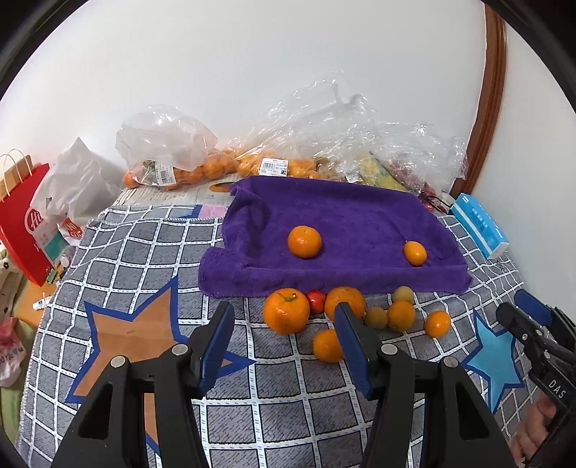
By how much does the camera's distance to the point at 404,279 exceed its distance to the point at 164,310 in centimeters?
3.9 centimetres
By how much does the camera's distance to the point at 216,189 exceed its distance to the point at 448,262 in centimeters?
9.3 centimetres
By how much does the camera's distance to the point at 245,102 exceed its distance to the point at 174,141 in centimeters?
13.5 centimetres
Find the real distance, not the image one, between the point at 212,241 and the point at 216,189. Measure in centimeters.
14.3 centimetres
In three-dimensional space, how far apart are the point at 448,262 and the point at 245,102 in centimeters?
49.3 centimetres
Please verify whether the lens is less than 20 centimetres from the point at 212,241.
Nope
